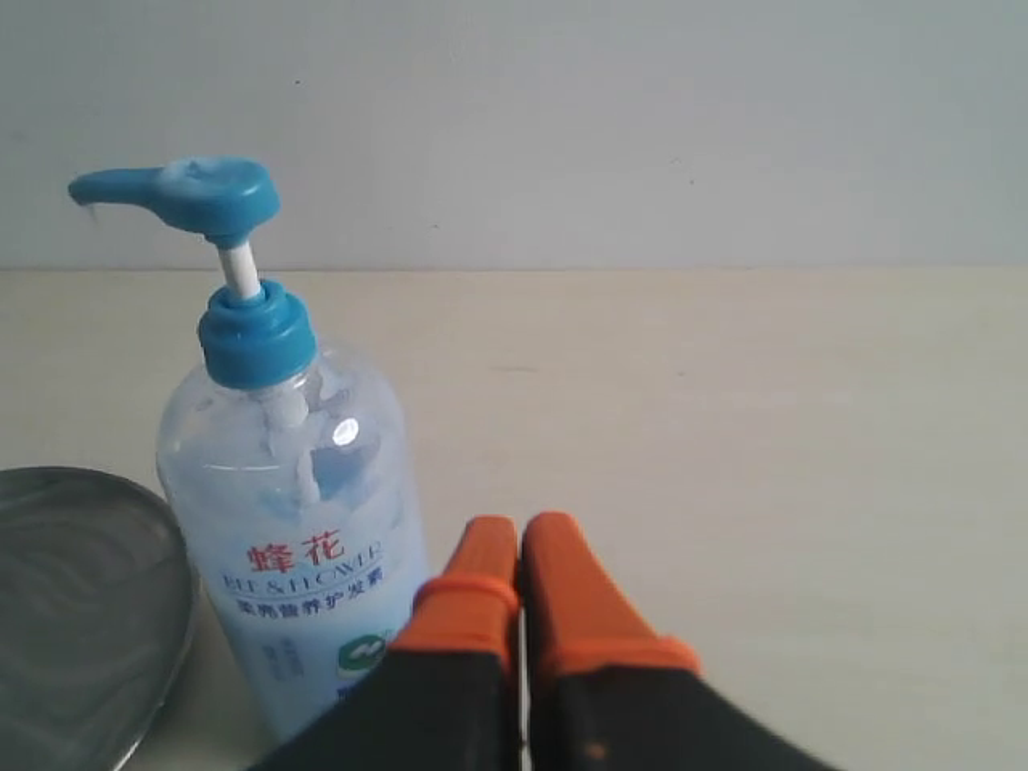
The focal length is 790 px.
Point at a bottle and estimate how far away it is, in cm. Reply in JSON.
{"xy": [297, 514], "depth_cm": 25.9}
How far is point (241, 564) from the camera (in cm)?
26.8
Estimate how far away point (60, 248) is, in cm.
72.3
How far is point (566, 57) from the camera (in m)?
0.57
